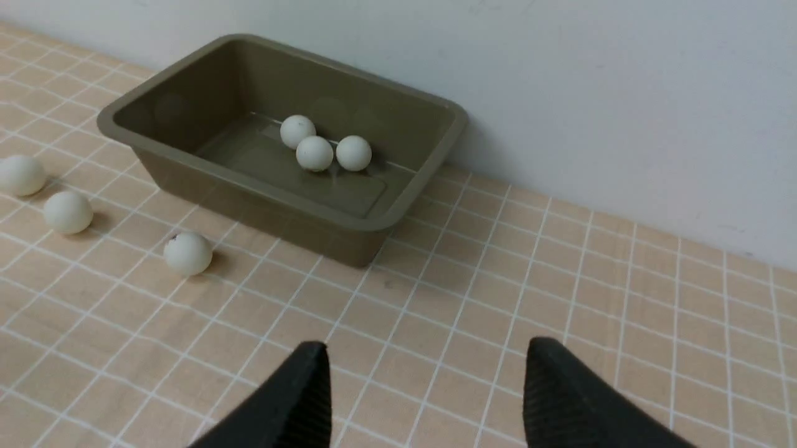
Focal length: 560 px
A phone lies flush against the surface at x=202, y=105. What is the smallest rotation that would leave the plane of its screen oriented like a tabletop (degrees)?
83

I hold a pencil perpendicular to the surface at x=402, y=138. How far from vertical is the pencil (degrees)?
85

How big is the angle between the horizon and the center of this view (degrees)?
43

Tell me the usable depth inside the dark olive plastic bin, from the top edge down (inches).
3.7

